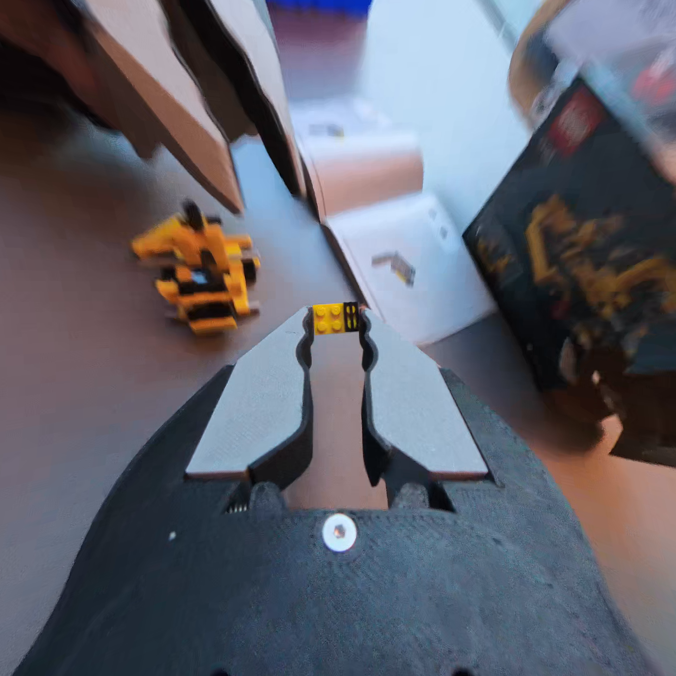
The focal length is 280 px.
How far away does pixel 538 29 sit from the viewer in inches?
8.12

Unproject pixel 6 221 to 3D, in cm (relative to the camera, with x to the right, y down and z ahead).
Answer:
(-20.7, -7.2, 17.7)

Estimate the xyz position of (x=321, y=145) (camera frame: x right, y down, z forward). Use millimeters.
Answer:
(-12, -143, 211)

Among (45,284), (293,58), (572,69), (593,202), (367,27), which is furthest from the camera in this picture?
(367,27)

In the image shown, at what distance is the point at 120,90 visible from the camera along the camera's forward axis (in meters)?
0.10

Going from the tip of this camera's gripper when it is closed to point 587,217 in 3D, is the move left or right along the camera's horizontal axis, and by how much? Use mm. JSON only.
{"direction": "right", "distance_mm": 128}

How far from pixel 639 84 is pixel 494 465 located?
0.18 meters

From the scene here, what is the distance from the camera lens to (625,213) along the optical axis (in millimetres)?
129

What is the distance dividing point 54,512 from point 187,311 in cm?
11.5

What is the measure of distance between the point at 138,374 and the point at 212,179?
11.8cm

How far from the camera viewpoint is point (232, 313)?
0.17m

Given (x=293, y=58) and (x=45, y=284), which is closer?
(x=45, y=284)

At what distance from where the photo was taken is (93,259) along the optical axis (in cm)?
18.0

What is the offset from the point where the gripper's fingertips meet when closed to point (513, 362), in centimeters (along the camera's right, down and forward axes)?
(13.3, 3.2, 6.1)

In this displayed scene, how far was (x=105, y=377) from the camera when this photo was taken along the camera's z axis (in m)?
0.16

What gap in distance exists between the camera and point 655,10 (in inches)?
6.60

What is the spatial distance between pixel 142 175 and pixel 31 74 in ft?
0.27

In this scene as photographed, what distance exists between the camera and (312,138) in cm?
21.3

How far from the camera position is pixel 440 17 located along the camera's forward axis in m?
0.35

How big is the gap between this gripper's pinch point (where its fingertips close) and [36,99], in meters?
0.28

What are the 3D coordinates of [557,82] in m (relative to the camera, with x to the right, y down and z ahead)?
(0.155, -0.181, 0.200)

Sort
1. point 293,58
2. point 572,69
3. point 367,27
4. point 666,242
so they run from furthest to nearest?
point 367,27 → point 293,58 → point 572,69 → point 666,242

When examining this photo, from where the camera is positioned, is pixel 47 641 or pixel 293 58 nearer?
pixel 47 641

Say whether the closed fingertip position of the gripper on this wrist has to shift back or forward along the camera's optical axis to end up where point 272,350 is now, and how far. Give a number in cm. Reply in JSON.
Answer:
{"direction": "back", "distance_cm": 5.0}

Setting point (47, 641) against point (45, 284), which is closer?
point (47, 641)

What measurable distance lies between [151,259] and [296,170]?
118mm

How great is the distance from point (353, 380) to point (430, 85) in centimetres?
33.0
